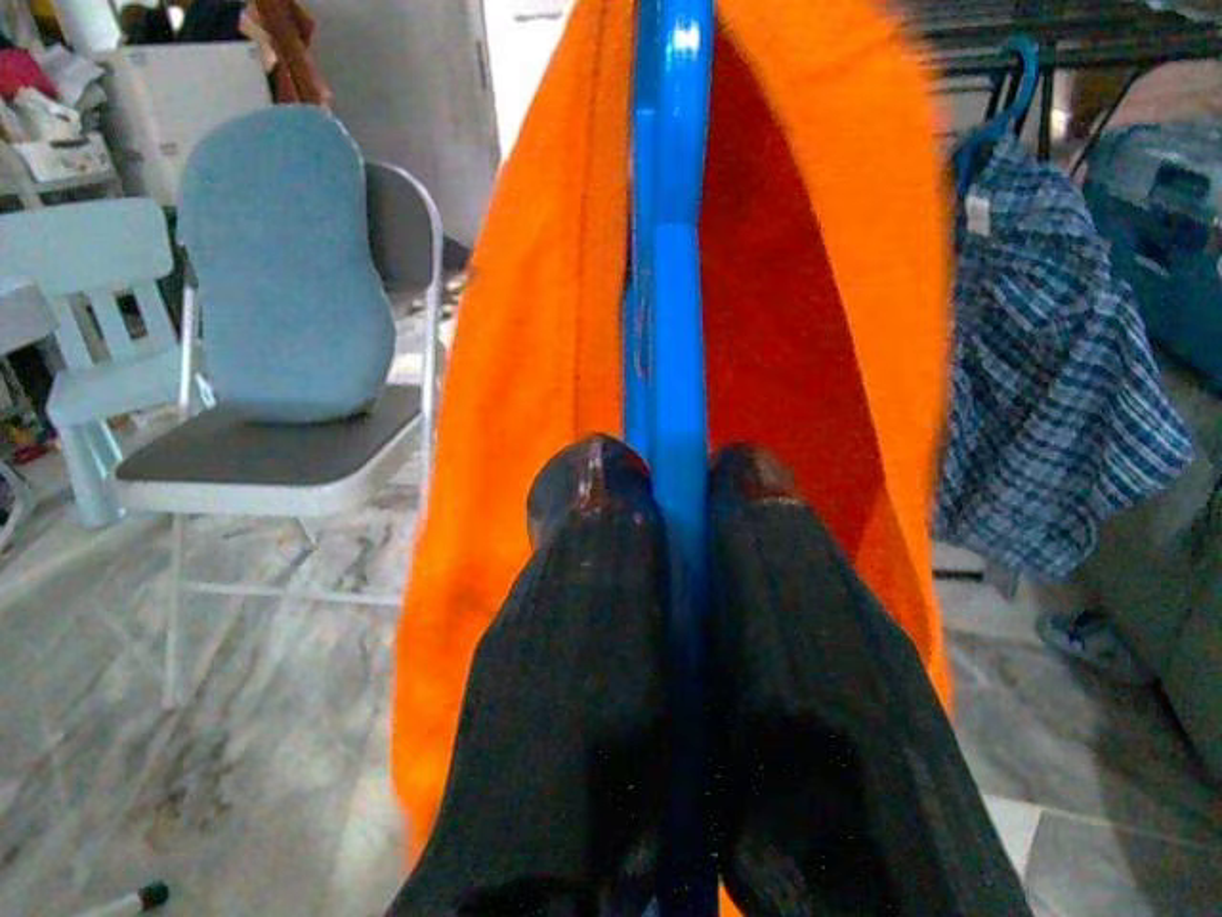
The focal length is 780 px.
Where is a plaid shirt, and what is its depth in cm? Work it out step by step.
Pixel: (1066, 430)
Edge pixels: (1057, 578), (1084, 204)
Span in the image = sqrt((1084 - 1057)^2 + (578 - 204)^2) = 375 px
Real span: about 33.8 cm
Depth = focal length * real span / span in the image = 780 * 33.8 / 375 = 70.3 cm
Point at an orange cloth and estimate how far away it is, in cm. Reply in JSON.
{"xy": [825, 220], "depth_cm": 10.7}
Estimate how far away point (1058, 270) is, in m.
0.652
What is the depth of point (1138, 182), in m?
1.044
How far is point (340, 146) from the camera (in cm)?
101.9
